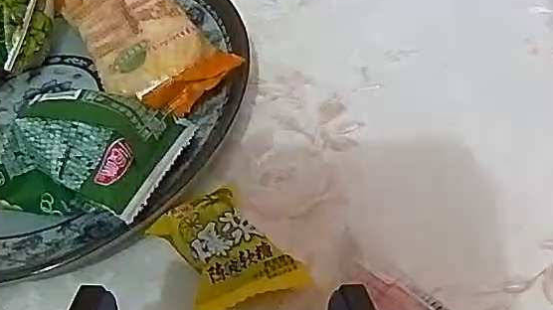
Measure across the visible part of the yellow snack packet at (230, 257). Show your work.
Actual size ≈ 3.3 cm
Edges: (194, 199), (254, 295)
Apparent size = √((254 - 194)² + (295 - 199)²) = 113 px
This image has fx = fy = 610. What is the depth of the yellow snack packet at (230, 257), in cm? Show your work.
Distance from the camera = focal length × actual size / apparent size = 610 × 3.3 / 113 = 17.8 cm
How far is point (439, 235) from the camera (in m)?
0.176
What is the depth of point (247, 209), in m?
0.197
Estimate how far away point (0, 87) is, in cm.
25.2
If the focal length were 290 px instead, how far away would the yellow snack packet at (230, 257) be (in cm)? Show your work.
Distance from the camera = focal length × actual size / apparent size = 290 × 3.3 / 113 = 8.5 cm
